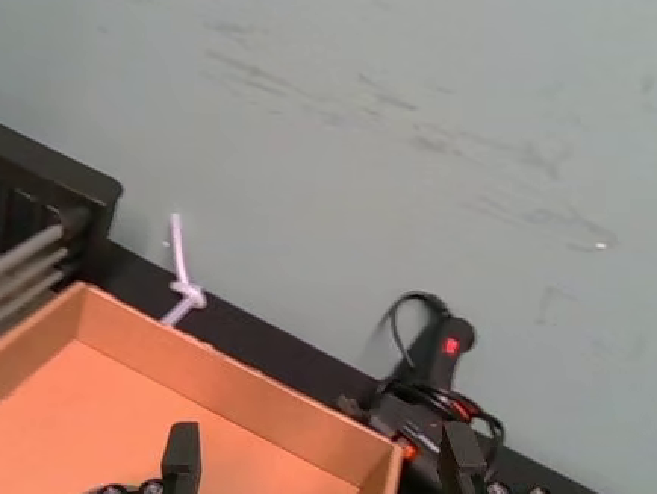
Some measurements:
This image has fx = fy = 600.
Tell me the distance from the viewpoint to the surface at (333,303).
0.417 meters

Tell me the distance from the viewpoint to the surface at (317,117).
0.374 meters

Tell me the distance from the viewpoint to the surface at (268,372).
0.384 meters

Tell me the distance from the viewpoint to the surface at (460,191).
0.369 meters

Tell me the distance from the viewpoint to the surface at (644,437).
0.398 meters

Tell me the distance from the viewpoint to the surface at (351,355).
0.428 meters

